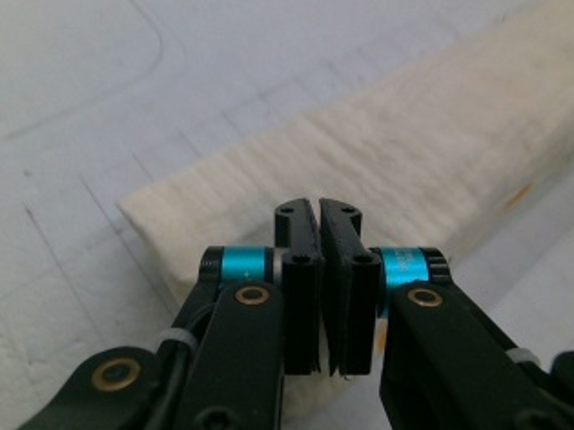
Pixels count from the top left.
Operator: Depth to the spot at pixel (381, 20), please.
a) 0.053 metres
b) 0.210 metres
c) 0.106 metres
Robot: b
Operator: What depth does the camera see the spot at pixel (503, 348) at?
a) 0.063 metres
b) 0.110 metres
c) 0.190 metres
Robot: a
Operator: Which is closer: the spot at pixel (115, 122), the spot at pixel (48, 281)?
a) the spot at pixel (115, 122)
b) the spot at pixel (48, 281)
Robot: b
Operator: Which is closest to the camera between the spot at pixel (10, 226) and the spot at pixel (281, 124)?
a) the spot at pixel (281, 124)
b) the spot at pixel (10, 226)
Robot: b
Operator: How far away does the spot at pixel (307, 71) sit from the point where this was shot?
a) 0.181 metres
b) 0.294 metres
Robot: a
